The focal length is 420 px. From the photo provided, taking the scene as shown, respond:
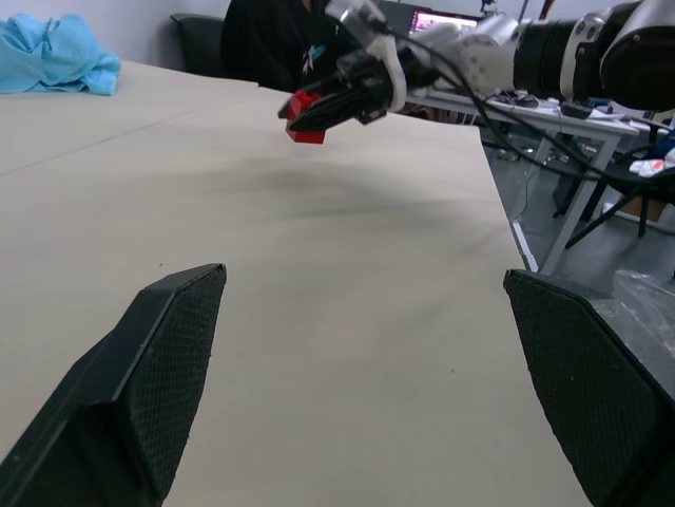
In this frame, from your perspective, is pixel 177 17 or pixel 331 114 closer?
pixel 331 114

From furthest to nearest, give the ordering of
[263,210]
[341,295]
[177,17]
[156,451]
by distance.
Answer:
[177,17] → [263,210] → [341,295] → [156,451]

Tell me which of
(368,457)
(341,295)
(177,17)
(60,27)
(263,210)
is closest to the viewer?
(368,457)

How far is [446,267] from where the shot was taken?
0.928 feet

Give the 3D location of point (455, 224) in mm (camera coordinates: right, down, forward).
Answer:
(99, -26, 349)

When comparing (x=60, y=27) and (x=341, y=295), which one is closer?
(x=341, y=295)

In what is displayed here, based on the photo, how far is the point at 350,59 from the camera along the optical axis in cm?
34.9

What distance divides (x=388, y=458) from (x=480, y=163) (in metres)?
0.441

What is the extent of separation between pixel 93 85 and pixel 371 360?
22.27 inches

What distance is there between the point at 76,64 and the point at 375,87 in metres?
0.446

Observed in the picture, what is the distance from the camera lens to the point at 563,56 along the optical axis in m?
0.306

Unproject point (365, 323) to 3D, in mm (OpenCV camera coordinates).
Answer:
(15, 36, 218)

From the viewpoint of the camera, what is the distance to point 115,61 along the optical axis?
1.888 feet

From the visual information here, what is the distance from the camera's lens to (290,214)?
0.315 meters

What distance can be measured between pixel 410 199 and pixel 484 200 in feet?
0.279

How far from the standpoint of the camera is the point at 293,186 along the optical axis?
0.362 meters

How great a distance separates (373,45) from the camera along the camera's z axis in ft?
1.119

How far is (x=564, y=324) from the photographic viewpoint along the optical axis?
7.8 cm

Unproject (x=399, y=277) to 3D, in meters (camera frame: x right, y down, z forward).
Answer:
(0.039, 0.014, 0.263)

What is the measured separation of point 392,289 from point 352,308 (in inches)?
1.36

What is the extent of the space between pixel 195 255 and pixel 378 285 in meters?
0.112

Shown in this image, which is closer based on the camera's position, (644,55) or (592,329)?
(592,329)

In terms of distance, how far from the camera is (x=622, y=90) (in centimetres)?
28.1
